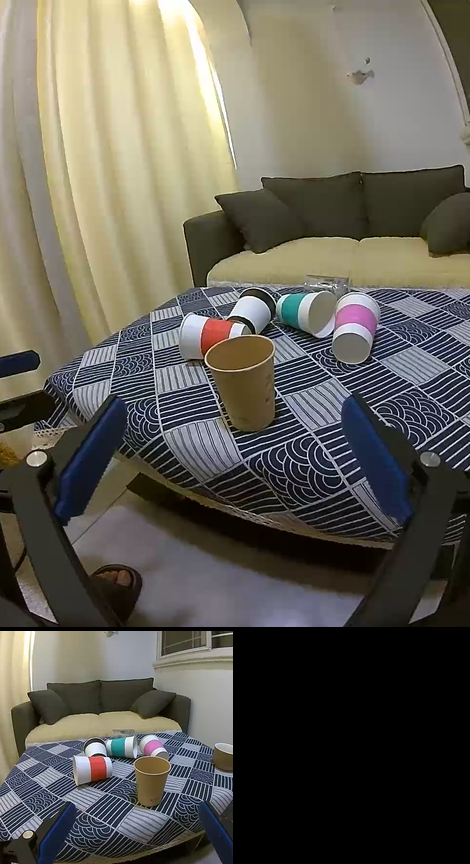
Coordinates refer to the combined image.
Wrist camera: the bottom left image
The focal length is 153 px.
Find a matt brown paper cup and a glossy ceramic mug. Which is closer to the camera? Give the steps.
Matt brown paper cup: at (151, 783), depth: about 27.1 cm
Glossy ceramic mug: at (228, 756), depth: about 41.0 cm
Comparison: 27.1 < 41.0
Closer to the camera: matt brown paper cup
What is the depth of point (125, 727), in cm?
102.5
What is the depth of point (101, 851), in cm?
24.8
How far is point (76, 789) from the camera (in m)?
0.35
